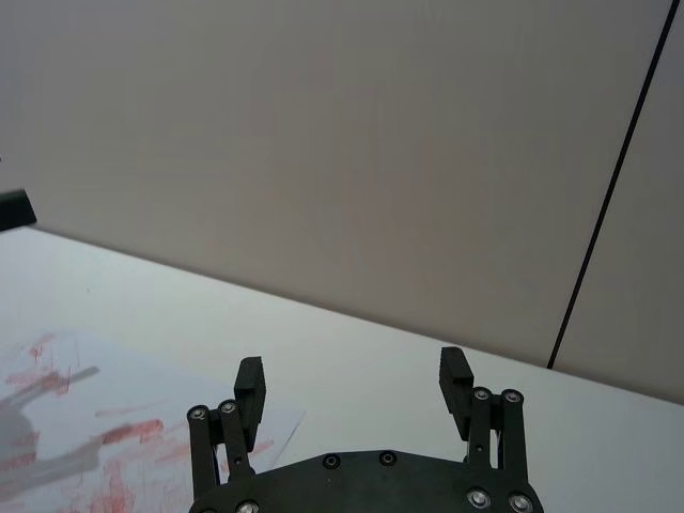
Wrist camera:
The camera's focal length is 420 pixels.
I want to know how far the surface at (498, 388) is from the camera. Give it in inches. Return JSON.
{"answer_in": 15.3}
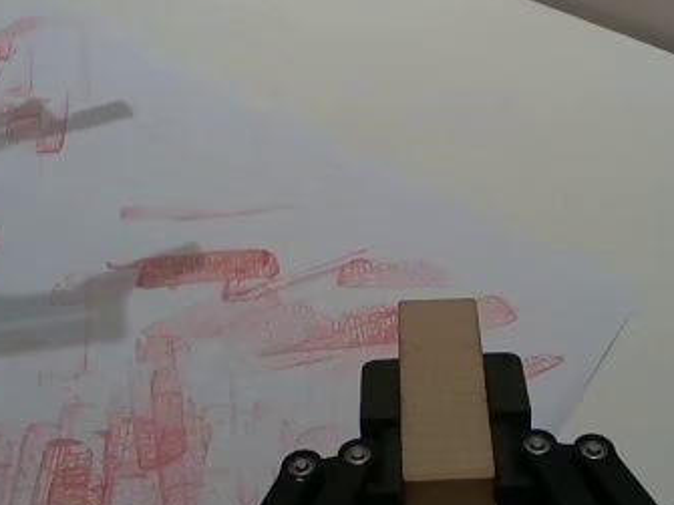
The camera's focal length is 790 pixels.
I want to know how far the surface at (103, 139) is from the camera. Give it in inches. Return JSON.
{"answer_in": 11.7}
